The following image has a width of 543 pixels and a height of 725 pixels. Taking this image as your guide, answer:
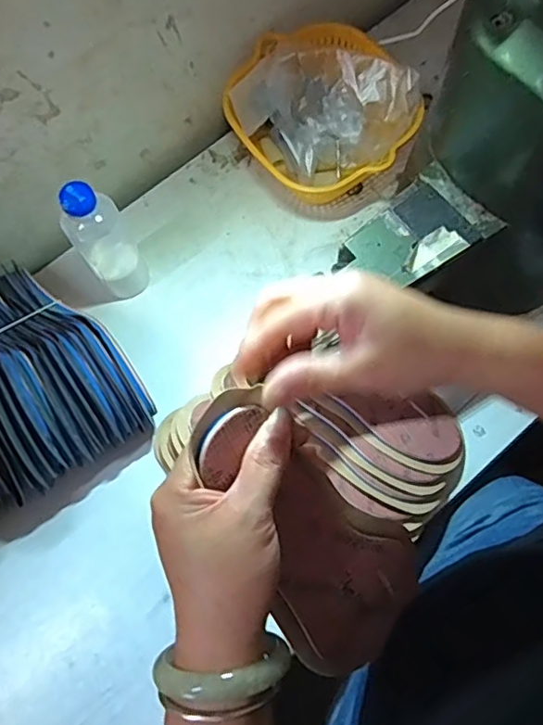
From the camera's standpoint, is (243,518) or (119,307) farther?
(119,307)

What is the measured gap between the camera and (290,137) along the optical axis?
27.11 inches

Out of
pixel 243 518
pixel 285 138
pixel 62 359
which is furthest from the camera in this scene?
pixel 285 138

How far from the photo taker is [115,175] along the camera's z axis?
715 millimetres

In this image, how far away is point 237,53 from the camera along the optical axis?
693 mm

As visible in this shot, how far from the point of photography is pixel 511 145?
18.35 inches

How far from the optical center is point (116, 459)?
65.2 cm

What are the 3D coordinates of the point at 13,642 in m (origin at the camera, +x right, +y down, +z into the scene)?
(-0.258, 0.283, 0.592)

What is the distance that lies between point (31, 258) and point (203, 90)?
0.285m

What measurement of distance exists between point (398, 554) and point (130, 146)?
0.553 metres

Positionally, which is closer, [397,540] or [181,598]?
[181,598]

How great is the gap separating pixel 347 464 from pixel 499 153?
12.28 inches

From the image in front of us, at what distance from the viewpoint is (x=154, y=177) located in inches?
29.92

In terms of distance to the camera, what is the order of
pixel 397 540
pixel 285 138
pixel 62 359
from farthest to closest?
pixel 285 138 → pixel 62 359 → pixel 397 540

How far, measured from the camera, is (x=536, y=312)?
25.97 inches

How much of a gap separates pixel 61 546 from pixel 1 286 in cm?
28.7

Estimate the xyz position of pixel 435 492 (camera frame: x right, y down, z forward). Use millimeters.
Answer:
(171, 135, 591)

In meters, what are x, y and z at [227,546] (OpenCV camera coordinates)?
(-0.021, 0.090, 0.282)

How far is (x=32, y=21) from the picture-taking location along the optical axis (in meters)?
0.519

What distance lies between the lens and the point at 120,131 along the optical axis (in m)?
0.673

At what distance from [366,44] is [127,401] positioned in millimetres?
503

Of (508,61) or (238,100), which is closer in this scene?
(508,61)

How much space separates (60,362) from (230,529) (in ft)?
1.189
